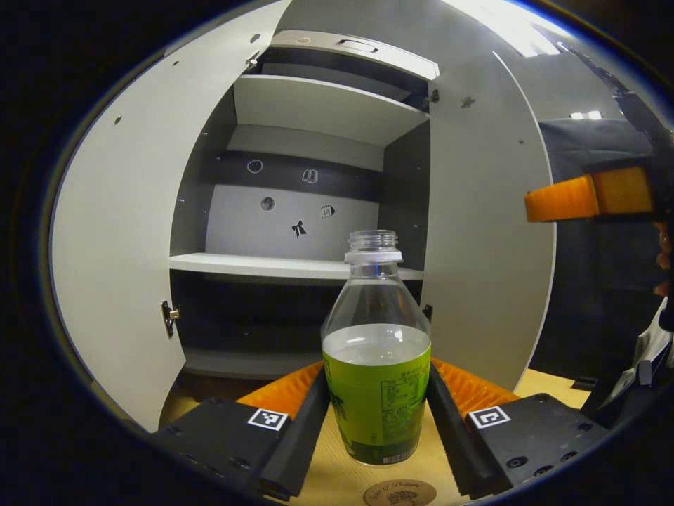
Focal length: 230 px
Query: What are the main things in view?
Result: A bottle with a green label, a gripper, an open cabinet with shelves, and a round brown mat or mark with a tree design.
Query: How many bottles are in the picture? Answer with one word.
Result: One
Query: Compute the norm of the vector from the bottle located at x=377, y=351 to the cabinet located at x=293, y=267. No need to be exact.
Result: It's about 29 centimetres.
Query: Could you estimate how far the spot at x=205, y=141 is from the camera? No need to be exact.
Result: Somewhere near 36 centimetres.
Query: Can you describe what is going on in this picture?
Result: A gripper with dark fingers and orange parts is holding a clear plastic bottle with a green label in front of an open cabinet. The cabinet has pale doors swung wide and mostly empty shelves, with a few small stickers or cut-outs on its back panel. Another orange gripper-like part and dark material can be seen on the right.
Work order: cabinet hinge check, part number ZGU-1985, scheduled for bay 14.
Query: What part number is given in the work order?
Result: ZGU-1985
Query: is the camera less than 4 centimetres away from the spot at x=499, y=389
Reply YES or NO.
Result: NO
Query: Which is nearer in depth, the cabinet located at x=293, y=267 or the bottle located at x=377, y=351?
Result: the bottle
